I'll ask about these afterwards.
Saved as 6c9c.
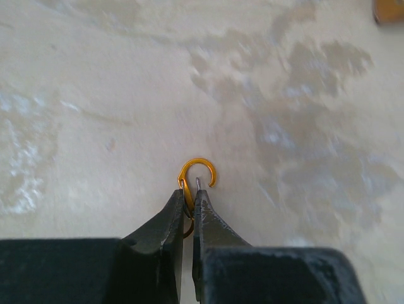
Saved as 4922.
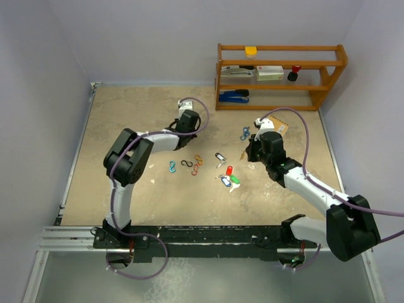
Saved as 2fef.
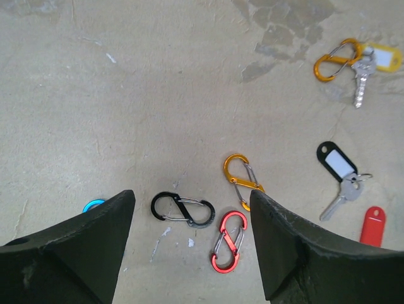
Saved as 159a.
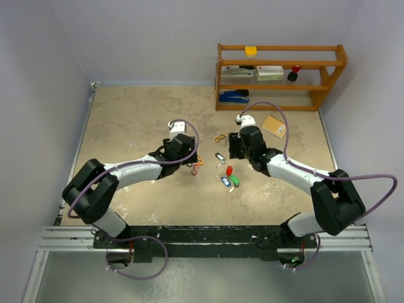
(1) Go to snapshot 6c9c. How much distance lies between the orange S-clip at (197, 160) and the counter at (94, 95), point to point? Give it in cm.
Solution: Best guess: 7.6 cm.
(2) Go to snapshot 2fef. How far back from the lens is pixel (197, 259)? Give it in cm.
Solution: It's about 19.8 cm away.
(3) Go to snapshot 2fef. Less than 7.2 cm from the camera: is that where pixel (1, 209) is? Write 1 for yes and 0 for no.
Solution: 0
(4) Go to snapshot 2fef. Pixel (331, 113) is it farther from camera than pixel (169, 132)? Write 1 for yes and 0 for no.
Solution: 1
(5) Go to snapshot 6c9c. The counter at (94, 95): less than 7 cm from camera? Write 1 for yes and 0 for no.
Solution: 0
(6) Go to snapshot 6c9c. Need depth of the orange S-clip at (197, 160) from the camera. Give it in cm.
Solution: That's 15.5 cm.
